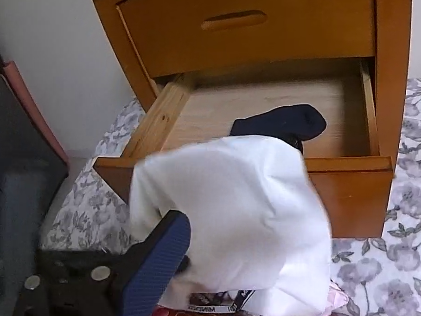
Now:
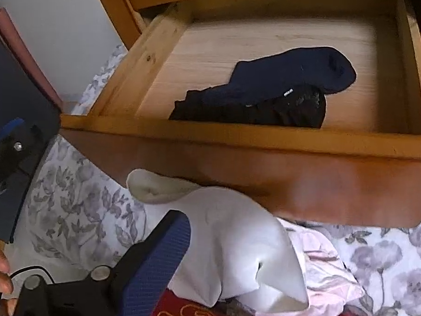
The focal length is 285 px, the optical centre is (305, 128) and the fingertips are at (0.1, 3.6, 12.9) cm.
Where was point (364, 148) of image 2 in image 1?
[318, 166]
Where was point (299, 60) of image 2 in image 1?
[282, 116]
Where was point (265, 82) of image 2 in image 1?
[257, 134]
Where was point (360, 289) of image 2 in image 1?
[345, 296]
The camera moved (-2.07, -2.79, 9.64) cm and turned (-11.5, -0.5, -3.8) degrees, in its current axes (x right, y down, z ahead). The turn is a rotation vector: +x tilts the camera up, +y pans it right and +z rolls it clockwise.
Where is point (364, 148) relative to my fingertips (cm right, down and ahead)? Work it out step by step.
In image 1: (318, 166)
Lens distortion: small
Corrected for the turn = (318, 166) rotated by (11.5, 0.5, 3.8) degrees = (320, 109)
Parallax in x = 320 − 364 = -44 px
Pixels from centre = 320 − 305 = 15 px
Depth = (focal length × move right − pixels from centre × move ahead) / parallax = (285 × (-2.07) − 15 × 9.64) / (-44) = (-589.95 − 144.6) / (-44) = -734.55 / (-44) = 16.7 cm
Right of the camera = (x − centre x) × depth / focal length = (364 − 305) × 16.7 / 285 = 3.5 cm
Down from the camera = (y − centre y) × depth / focal length = (148 − 128) × 16.7 / 285 = 1.2 cm
Offset = (right, down, depth) − fingertips = (3.5, 1.2, 16.7) − (0.1, 3.6, 12.9) = (3.4, -2.4, 3.8) cm
Between the fingers? no
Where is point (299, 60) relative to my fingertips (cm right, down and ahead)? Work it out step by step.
In image 1: (282, 116)
Lens distortion: too large to triangulate
Estimated depth ≈ 31.7 cm
Right of the camera = (x − centre x) × depth / focal length = (299 − 305) × 31.7 / 285 = -0.7 cm
Down from the camera = (y − centre y) × depth / focal length = (60 − 128) × 31.7 / 285 = -7.6 cm
Offset = (right, down, depth) − fingertips = (-0.7, -7.6, 31.7) − (0.1, 3.6, 12.9) = (-0.8, -11.2, 18.8) cm
Between the fingers? no
